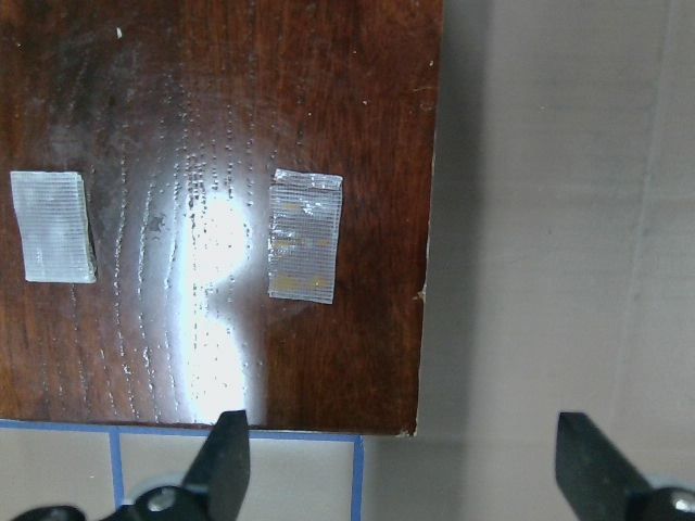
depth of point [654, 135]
I'd estimate 424 mm.
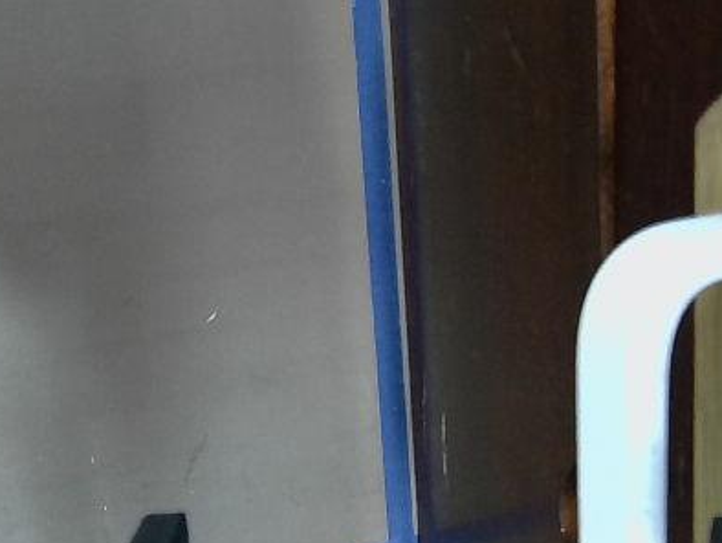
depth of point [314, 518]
I'd estimate 302 mm.
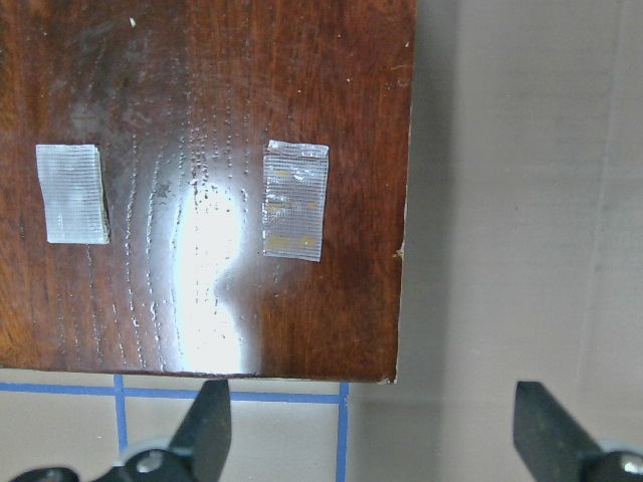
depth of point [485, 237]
I'd estimate 456 mm.
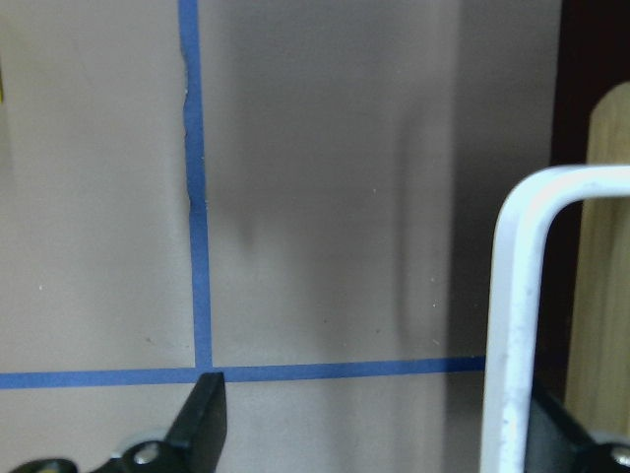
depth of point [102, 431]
I'd estimate 289 mm.
